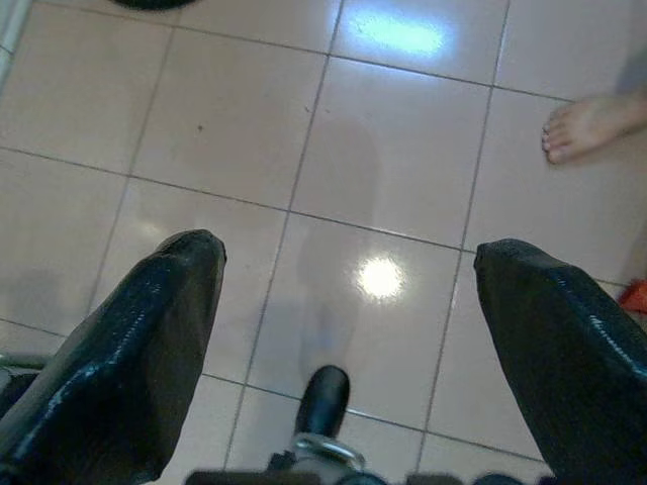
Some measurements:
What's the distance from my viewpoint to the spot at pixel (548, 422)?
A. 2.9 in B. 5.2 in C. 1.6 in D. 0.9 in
A. 2.9 in
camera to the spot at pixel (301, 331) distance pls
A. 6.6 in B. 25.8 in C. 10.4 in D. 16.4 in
B. 25.8 in
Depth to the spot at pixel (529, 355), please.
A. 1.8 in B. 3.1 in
B. 3.1 in
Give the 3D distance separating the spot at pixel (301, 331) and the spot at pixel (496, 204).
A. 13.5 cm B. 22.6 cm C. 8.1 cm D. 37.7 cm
D. 37.7 cm
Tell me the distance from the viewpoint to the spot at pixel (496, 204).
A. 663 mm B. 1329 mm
A. 663 mm
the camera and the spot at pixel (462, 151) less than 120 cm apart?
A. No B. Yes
B. Yes
